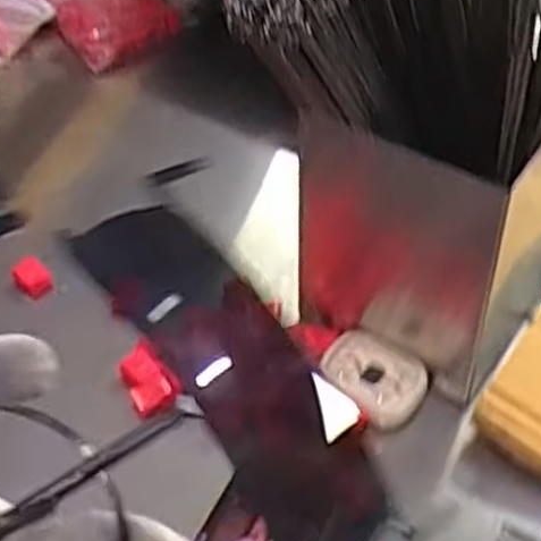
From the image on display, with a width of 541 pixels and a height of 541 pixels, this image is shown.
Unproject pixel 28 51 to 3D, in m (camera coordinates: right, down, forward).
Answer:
(-0.271, -0.246, 1.030)

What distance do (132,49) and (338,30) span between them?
521 mm

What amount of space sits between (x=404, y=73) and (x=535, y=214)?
19.7 cm

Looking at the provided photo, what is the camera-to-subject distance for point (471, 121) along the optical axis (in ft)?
1.942

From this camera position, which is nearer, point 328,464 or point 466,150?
point 466,150

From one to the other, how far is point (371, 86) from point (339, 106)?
24mm

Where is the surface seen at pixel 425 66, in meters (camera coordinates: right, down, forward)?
(0.101, -0.133, 0.585)

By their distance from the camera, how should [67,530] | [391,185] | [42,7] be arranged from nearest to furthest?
[67,530] → [391,185] → [42,7]

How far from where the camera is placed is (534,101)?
57.3 cm

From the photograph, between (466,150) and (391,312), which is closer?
(466,150)

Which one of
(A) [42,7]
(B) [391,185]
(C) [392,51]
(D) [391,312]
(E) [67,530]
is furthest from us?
(A) [42,7]

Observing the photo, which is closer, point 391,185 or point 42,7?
point 391,185

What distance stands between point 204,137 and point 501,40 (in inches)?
15.16

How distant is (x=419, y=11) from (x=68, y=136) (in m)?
0.617

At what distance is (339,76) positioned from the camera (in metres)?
0.563

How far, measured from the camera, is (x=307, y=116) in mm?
611

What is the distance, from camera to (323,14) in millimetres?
533

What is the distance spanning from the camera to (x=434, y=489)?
2.181 ft

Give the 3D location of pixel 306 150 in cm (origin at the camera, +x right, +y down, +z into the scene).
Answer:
(2.6, -8.6, 65.0)

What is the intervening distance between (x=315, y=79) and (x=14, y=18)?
0.529 m

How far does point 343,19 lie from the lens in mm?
547

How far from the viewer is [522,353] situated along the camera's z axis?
67.8 centimetres

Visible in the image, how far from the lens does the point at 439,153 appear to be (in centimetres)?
58.5
